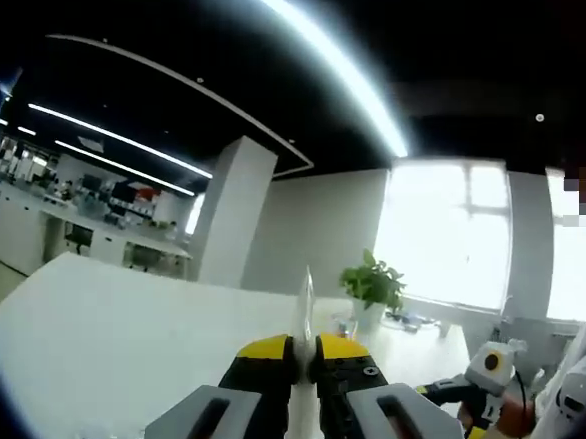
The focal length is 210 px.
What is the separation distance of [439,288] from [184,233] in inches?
188.21

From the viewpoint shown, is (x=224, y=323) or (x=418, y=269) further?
(x=418, y=269)

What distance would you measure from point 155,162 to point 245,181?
2934 mm

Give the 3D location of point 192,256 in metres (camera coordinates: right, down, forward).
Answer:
(-1.431, 0.500, 2.742)

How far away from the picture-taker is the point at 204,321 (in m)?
0.497

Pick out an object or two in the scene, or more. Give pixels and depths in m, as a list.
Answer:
- potted plant (374, 286): 0.919 m

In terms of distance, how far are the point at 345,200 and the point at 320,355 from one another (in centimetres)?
300.0

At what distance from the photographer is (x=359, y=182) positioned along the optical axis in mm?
2914

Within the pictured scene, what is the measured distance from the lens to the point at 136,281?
0.590 metres

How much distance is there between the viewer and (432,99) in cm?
162.2

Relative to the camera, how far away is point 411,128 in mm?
2147

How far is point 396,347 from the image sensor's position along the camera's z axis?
1.994 ft

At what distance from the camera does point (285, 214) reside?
11.979 feet

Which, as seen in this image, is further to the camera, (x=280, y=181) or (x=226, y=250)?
(x=280, y=181)

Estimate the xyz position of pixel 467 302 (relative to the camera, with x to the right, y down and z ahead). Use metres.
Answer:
(1.874, 0.838, 1.562)

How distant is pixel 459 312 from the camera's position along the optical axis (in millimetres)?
1554

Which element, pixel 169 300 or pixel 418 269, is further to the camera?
pixel 418 269

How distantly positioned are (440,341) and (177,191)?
5.391 m
